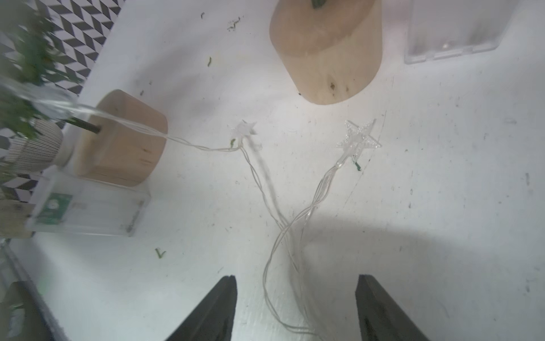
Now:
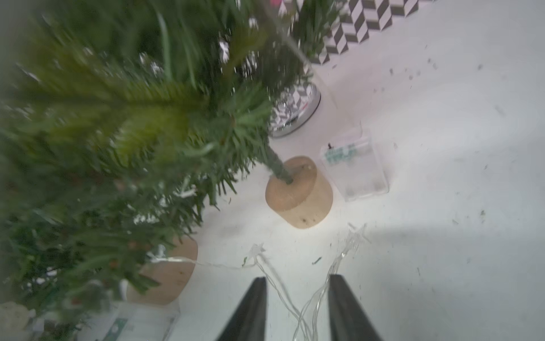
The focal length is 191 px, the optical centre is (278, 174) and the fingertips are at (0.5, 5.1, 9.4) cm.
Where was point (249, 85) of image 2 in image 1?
out of view
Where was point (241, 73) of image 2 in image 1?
out of view
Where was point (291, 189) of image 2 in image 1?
[321, 16]
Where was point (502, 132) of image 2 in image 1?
out of view
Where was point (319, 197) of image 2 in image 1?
[370, 39]
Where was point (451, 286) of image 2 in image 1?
out of view
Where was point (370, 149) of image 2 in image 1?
out of view
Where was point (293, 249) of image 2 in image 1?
[304, 132]
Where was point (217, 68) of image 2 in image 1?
out of view
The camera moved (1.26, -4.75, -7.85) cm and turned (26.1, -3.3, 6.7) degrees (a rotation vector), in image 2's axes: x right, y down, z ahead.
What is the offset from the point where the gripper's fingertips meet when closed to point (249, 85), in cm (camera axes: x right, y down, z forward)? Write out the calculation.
Same point in image 1: out of view, so can't triangulate
Estimated depth ~ 11.4 cm
Right of the camera ~ -1.7 cm
Down from the camera ~ -4.9 cm
From the fingertips = (right, down, depth) - fingertips = (-1.7, -4.9, 11.4) - (0.5, 5.1, 9.4) = (-2.2, -10.0, 2.0) cm
Would closing now pinch that exact spot? no
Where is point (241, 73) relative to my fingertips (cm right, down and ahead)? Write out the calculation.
Same point in image 1: out of view, so can't triangulate
Estimated depth ~ 11.4 cm
Right of the camera ~ -2.2 cm
Down from the camera ~ -5.6 cm
From the fingertips = (right, down, depth) - fingertips = (-2.2, -5.6, 11.4) - (0.5, 5.1, 9.4) = (-2.7, -10.7, 2.0) cm
Would closing now pinch that exact spot? no
